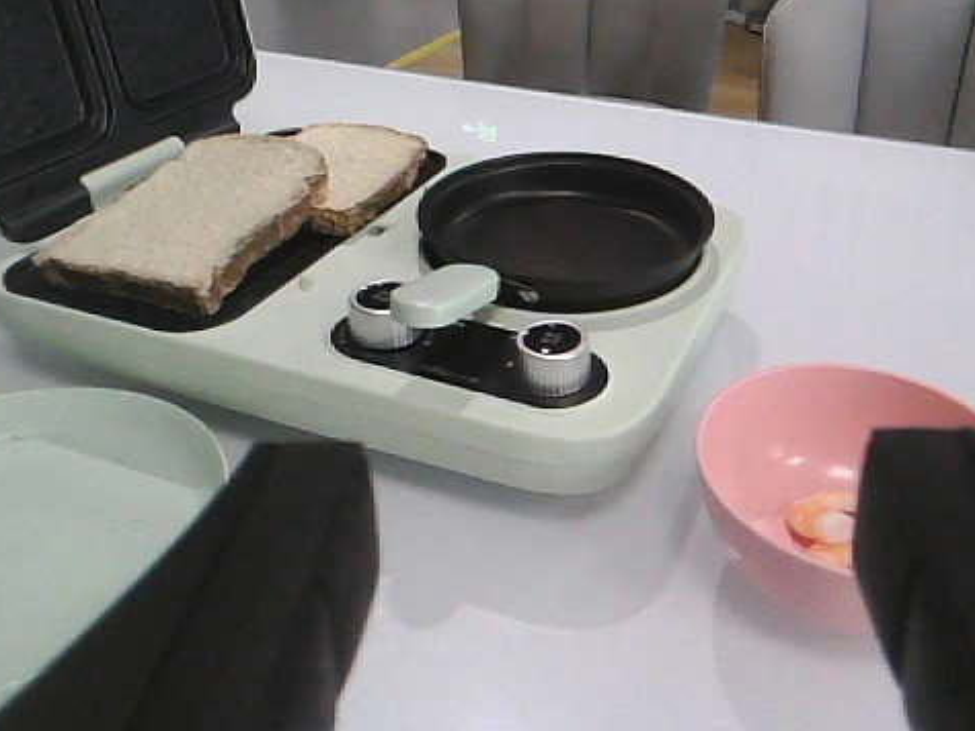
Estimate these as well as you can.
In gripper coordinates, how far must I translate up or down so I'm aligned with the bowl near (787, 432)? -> 16.9 cm down
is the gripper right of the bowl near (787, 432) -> No
